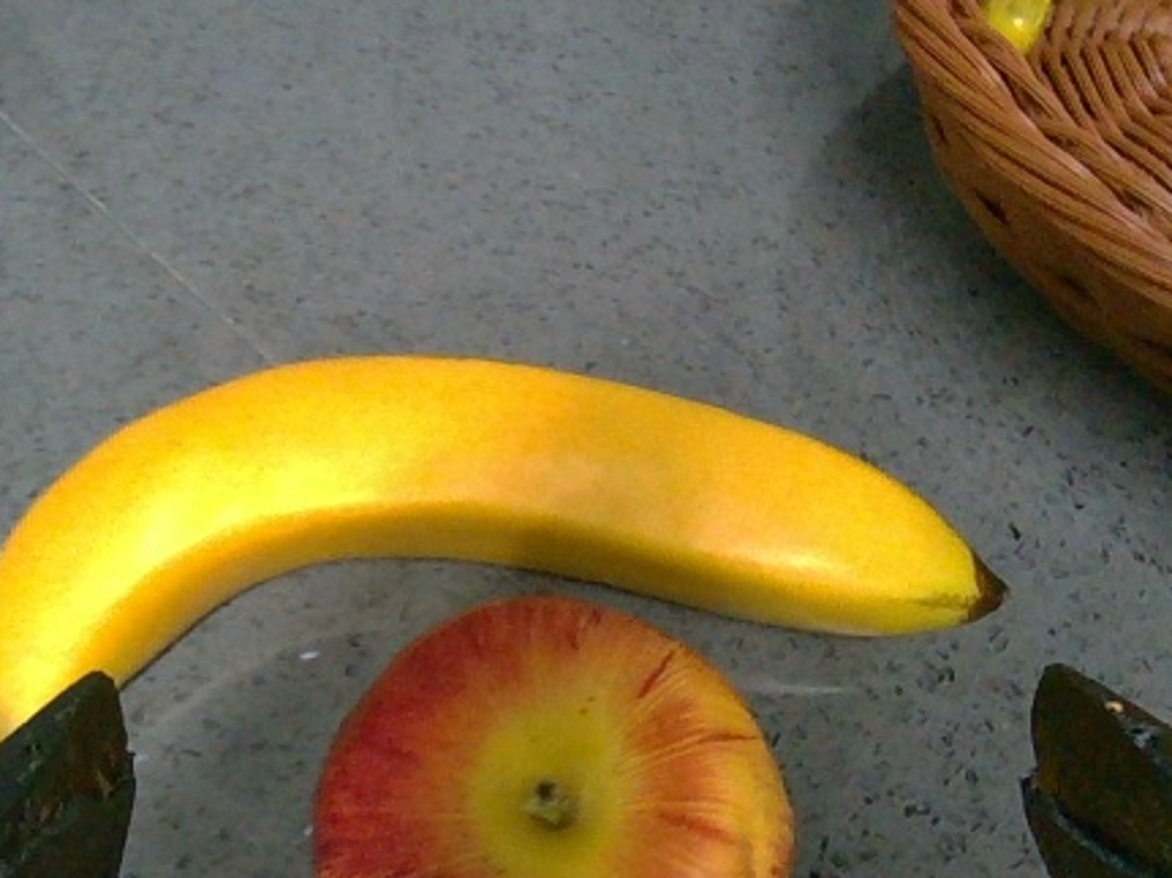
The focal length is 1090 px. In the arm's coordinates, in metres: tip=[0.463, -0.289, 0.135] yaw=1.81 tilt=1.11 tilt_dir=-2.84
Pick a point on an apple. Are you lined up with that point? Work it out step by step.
Apple: at (556, 841)
Going straight down, the gripper lands at: (562, 818)
Error right in the picture ≈ -0.001 m
Error up in the picture ≈ -0.003 m
Picture right, in the arm's axes = (cos(yaw), sin(yaw)) = (cos(1.81), sin(1.81)) = (-0.237, 0.972)
Picture up, in the arm's axes = (-sin(yaw), cos(yaw)) = (-0.972, -0.237)
Move = error right × picture right + error up × picture up = -0.001 × (-0.237, 0.972) + (-0.003) × (-0.972, -0.237) = (0.003, 0.000) m
Target = tip + move = (0.463, -0.289) + (0.003, 0.000) = (0.466, -0.289) m
Distance to move = √(0.003² + 0.000²) = 0.003 m
Lined up (within 0.02 m)? 0.003 < 0.02, so yes
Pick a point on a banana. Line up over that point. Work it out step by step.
Banana: at (463, 485)
Going straight down, the gripper lands at: (562, 818)
Error right in the picture ≈ -0.015 m
Error up in the picture ≈ 0.068 m
Picture right, in the arm's axes = (cos(yaw), sin(yaw)) = (cos(1.81), sin(1.81)) = (-0.237, 0.972)
Picture up, in the arm's axes = (-sin(yaw), cos(yaw)) = (-0.972, -0.237)
Move = error right × picture right + error up × picture up = -0.015 × (-0.237, 0.972) + 0.068 × (-0.972, -0.237) = (-0.063, -0.031) m
Target = tip + move = (0.463, -0.289) + (-0.063, -0.031) = (0.400, -0.320) m
Distance to move = √((-0.063)² + (-0.031)²) = 0.070 m
Lined up to begin with (within 0.02 m)? 0.070 ≥ 0.02, so no
